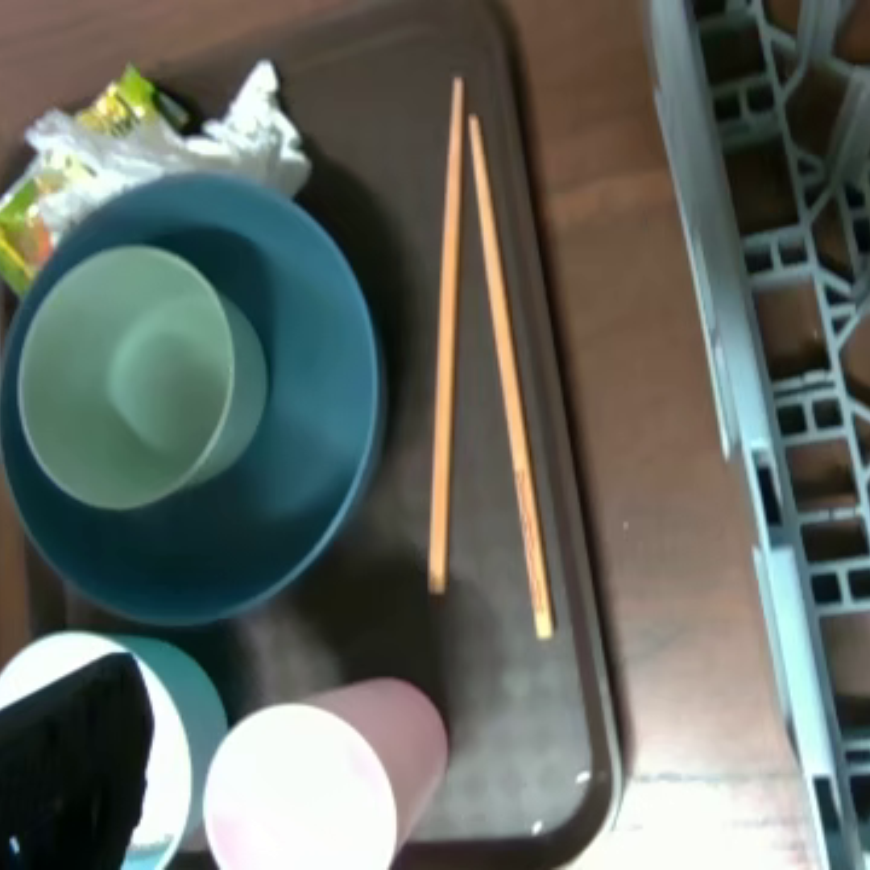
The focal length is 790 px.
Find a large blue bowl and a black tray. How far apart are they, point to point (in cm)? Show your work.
Large blue bowl: at (184, 559), depth ≈ 38.0 cm
Black tray: at (358, 627), depth ≈ 36.7 cm
Gap across the image ≈ 9.2 cm
Depth gap = 38.0 − 36.7 = 1.3 cm
Total distance = √(gap across the image² + depth gap²) = √(9.2² + 1.3²) = 9.3 cm
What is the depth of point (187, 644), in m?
0.390
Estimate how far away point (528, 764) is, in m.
0.342
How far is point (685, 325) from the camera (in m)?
0.337
